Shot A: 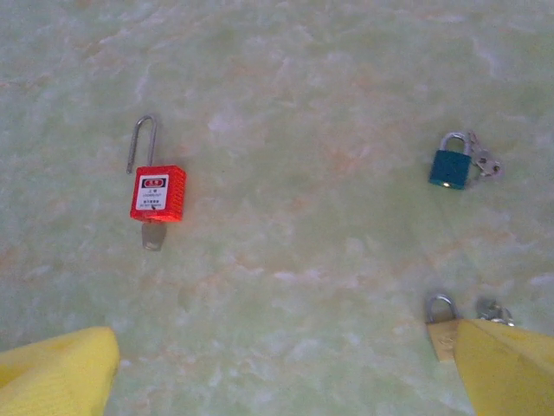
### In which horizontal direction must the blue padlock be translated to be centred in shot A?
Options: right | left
left

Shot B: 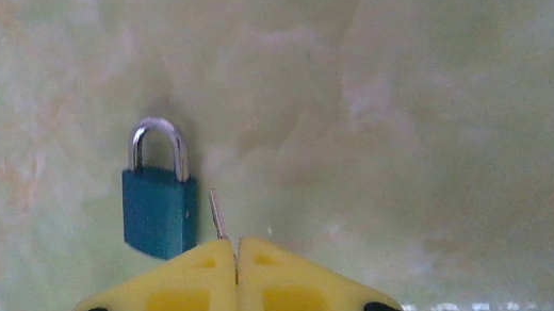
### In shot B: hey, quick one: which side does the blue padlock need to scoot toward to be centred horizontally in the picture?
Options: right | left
right

